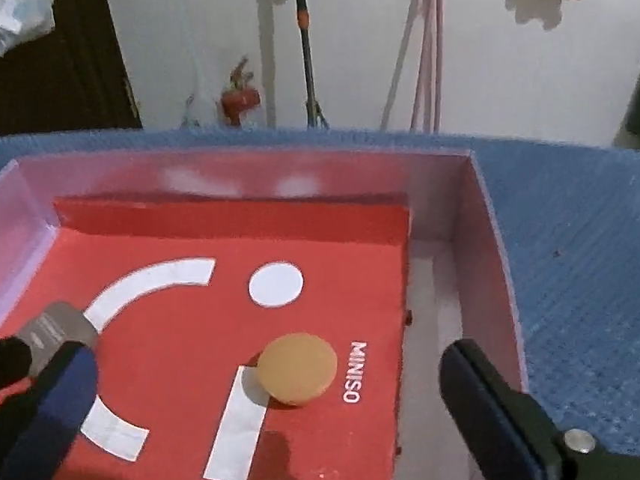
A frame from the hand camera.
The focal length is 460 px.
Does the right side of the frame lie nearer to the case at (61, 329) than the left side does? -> no
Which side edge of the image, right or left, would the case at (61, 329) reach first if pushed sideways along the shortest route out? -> left
